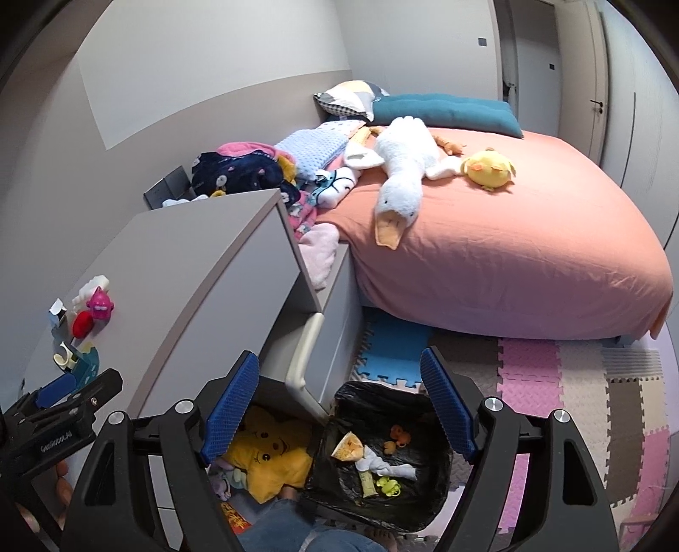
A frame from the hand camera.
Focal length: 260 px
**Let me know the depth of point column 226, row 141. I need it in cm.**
82.5

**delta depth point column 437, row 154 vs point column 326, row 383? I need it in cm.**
22.3

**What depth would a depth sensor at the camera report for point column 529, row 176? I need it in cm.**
85.7

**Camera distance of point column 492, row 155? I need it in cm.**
78.1

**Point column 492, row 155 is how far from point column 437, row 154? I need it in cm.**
23.4

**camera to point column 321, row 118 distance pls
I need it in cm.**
155.0

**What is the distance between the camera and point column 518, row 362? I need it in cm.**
79.3

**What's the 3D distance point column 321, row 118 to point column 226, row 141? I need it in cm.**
99.8

